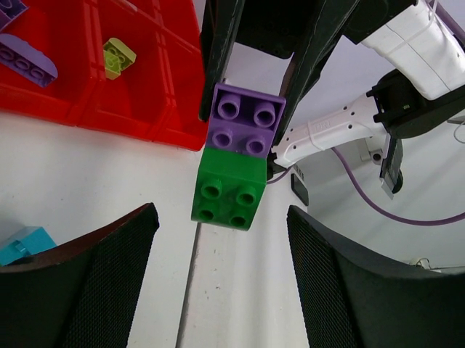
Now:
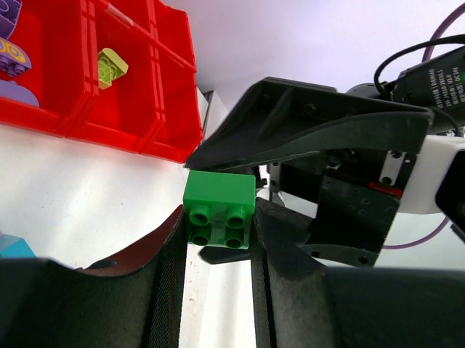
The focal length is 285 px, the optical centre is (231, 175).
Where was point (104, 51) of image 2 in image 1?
[111, 40]
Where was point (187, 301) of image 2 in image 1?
[213, 291]
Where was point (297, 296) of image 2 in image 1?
on the gripper
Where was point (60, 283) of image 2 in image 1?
on the gripper
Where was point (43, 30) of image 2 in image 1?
[48, 23]
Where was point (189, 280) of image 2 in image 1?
[214, 268]
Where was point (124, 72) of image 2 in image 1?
[132, 61]
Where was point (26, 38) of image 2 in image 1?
[32, 32]
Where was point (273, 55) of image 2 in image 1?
hidden
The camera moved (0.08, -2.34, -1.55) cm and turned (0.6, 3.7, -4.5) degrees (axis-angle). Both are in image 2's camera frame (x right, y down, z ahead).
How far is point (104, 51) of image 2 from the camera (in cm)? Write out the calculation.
Same point in image 1: (111, 40)
Lens distortion: small
Without the rotation = (111, 40) rotated by (-0.6, -3.7, 4.5) degrees = (101, 30)
Parallax in y = 30 - 51 = -21 px
Pixels from centre = 30 - 175 = -145 px
Depth = (focal length * move down - pixels from centre * move ahead) / parallax = (285 * (-2.34) - (-145) * (-1.55)) / (-21) = (-666.9 - 224.75) / (-21) = -891.65 / (-21) = 42.5 cm
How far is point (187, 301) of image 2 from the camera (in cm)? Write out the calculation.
Same point in image 1: (213, 291)
Lens distortion: small
Without the rotation = (213, 291) rotated by (-0.6, -3.7, 4.5) degrees = (185, 293)
Parallax in y = 293 - 301 = -8 px, too small to triangulate
Estimated depth ≈ 51.8 cm
